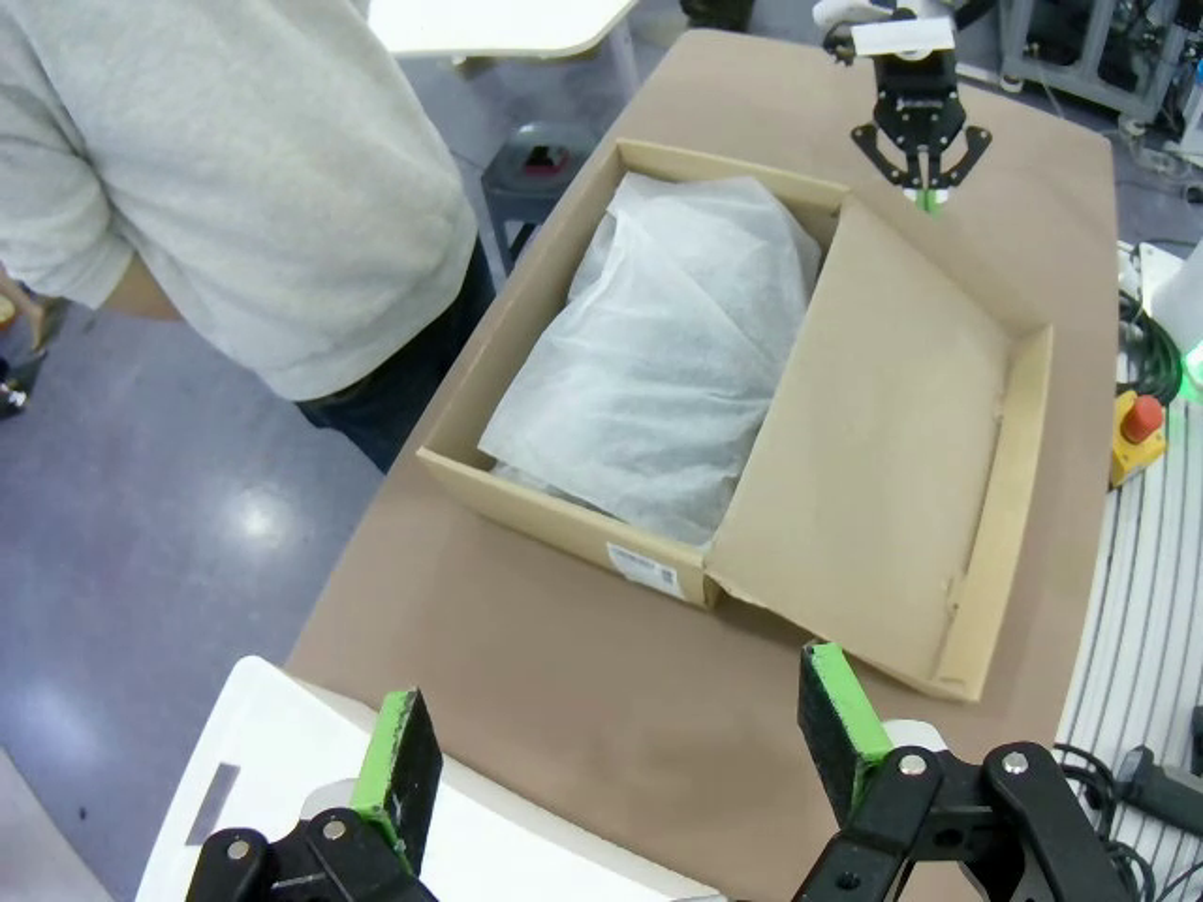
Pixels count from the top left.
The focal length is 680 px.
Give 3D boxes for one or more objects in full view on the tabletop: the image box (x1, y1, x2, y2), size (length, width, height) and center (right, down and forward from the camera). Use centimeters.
1. open cardboard box: [417, 141, 1053, 701]; [42.3, 35.4, 12.2]; [13.9, -5.1, 50.0] cm

